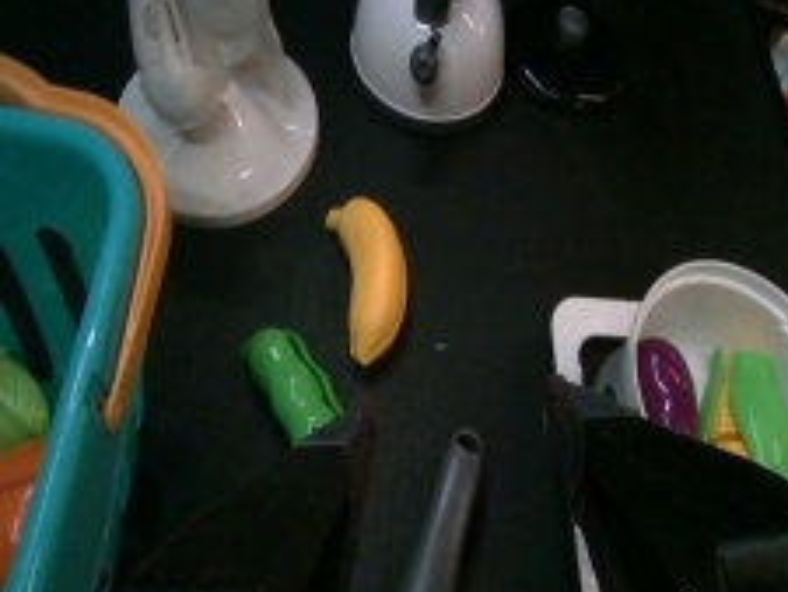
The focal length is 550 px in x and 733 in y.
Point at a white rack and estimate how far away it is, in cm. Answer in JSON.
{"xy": [204, 85], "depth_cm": 29.8}
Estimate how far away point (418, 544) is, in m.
0.264
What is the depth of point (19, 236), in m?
0.220
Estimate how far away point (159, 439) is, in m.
0.272
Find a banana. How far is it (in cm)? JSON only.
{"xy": [365, 274], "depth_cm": 29.8}
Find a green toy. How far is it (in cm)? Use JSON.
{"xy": [292, 383], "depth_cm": 26.7}
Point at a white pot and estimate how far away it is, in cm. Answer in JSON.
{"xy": [782, 383], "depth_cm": 27.6}
